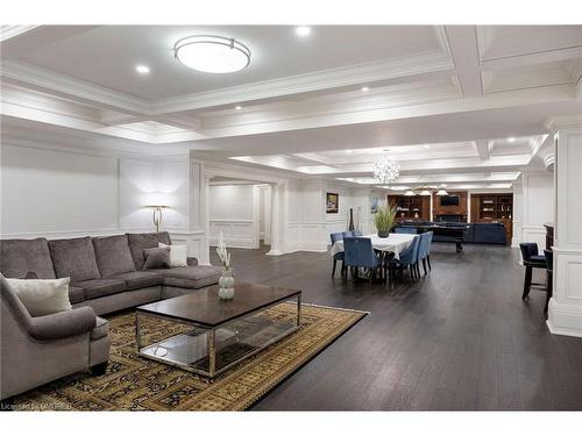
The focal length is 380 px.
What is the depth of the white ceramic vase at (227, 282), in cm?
371.9
